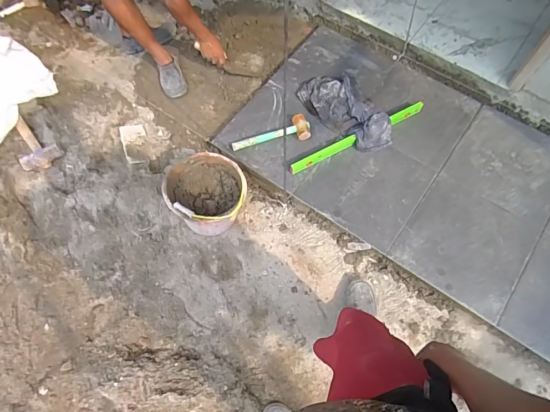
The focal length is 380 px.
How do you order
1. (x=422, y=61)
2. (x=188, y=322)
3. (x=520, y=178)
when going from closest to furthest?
(x=188, y=322) < (x=520, y=178) < (x=422, y=61)

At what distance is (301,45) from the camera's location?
1887 mm

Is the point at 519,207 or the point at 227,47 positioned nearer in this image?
the point at 519,207

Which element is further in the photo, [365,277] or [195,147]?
[195,147]

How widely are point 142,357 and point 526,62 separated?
6.157 ft

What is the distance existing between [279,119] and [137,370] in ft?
3.54

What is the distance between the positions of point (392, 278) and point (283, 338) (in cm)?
43.6

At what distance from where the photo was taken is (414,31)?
1843mm

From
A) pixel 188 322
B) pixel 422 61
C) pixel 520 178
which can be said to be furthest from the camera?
pixel 422 61

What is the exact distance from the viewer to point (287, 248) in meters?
1.42

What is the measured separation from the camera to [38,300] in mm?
1414

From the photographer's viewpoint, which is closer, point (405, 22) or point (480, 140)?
point (480, 140)

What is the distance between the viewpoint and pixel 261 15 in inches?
76.97

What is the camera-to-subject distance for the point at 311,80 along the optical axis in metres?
1.70

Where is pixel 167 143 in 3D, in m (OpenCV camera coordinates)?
(-0.468, -0.272, 1.663)

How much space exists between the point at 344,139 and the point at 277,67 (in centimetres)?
56.0

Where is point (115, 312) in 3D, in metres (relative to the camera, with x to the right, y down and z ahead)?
(-0.585, 0.391, 1.395)

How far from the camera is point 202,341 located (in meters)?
1.32

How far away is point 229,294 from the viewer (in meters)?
1.37

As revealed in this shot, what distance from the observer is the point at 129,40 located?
1.92 metres

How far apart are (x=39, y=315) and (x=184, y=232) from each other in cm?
61.2

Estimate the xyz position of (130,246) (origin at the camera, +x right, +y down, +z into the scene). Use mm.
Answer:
(-551, 153, 1450)

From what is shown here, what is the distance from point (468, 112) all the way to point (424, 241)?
27.74 inches
